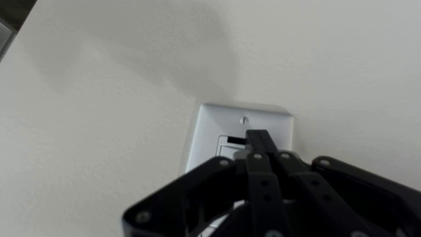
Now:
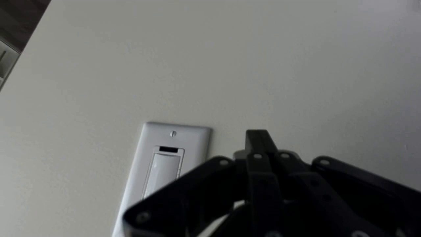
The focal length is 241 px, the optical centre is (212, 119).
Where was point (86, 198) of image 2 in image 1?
[126, 201]
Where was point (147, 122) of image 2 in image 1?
[205, 104]
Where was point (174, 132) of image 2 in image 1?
[245, 118]
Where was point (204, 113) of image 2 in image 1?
[282, 95]
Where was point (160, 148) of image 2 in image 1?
[228, 140]
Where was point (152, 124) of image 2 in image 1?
[212, 106]
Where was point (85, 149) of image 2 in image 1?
[122, 135]
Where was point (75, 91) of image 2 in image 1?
[105, 60]
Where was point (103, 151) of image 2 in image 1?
[146, 139]
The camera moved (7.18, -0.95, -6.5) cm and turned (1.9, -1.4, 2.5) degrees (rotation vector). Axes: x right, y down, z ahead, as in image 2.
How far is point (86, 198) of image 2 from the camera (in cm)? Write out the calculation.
Match in image 1: (126, 201)
Lens distortion: small
With the camera's turn undone = (126, 201) rotated by (-1.9, 1.4, -2.5) degrees = (135, 213)
Parallax in x = 135 - 86 = 49 px
Pixels from centre = 135 - 212 = -77 px
Depth = (focal length * move right - pixels from centre * move ahead) / parallax = (241 * 7.18 - (-77) * (-6.5)) / 49 = (1730.38 - 500.5) / 49 = 1229.88 / 49 = 25.1 cm
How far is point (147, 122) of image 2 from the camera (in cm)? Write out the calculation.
Match in image 1: (205, 104)
Lens distortion: small
With the camera's turn undone = (205, 104) rotated by (-1.9, 1.4, -2.5) degrees = (210, 112)
Parallax in x = 210 - 147 = 63 px
Pixels from centre = 210 - 212 = -2 px
Depth = (focal length * move right - pixels from centre * move ahead) / parallax = (241 * 7.18 - (-2) * (-6.5)) / 63 = (1730.38 - 13) / 63 = 1717.38 / 63 = 27.3 cm
